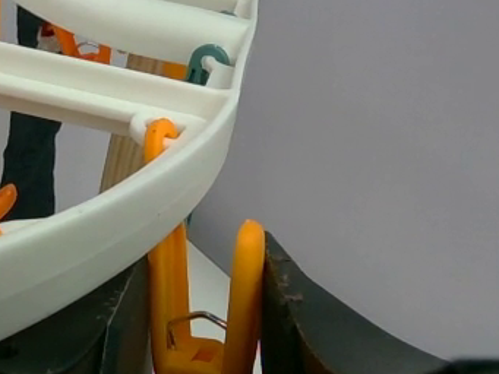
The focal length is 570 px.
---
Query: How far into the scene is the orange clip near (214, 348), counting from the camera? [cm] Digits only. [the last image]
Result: 13.1
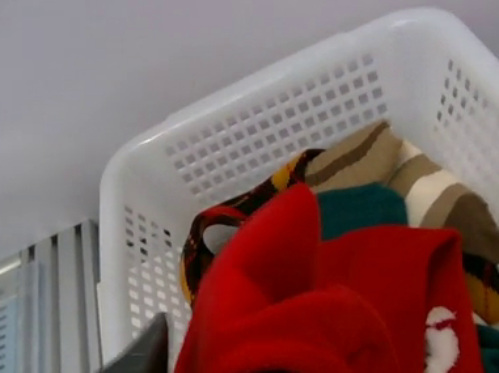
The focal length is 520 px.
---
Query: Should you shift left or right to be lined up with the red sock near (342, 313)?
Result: right
